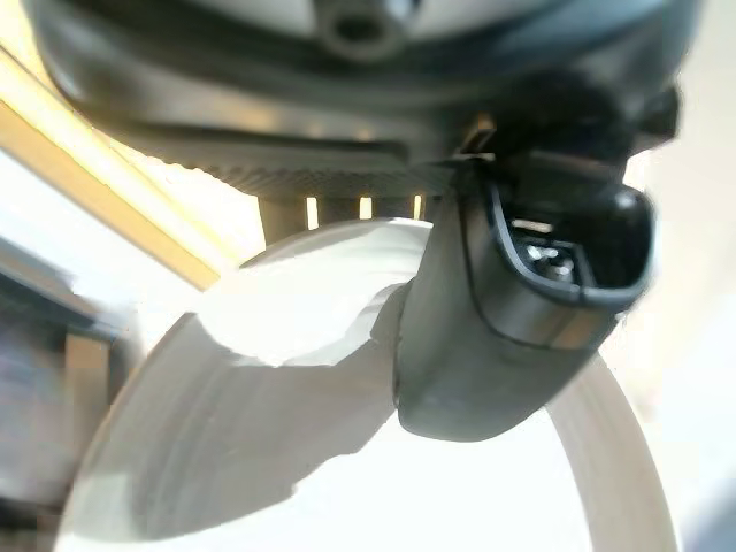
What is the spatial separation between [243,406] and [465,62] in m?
0.10

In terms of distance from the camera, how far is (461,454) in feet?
0.38

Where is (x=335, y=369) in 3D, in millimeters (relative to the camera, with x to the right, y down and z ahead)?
(-14, 24, 106)

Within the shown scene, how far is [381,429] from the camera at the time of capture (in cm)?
10.6

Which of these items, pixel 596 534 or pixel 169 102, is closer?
pixel 169 102

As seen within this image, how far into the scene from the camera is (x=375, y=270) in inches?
4.50

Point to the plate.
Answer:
[263,437]

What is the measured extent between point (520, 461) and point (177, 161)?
135 millimetres

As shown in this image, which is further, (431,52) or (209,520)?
(209,520)

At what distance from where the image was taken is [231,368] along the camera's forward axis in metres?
0.10

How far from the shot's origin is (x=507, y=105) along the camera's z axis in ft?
0.16

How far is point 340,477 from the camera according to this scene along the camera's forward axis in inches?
3.82

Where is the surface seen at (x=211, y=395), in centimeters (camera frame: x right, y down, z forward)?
(-4.7, 2.8, 9.5)

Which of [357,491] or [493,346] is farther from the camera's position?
[357,491]

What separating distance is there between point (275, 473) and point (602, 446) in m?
0.12

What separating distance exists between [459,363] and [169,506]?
82mm

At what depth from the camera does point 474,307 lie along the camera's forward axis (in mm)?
54

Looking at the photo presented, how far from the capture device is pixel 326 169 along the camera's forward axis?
0.223 ft
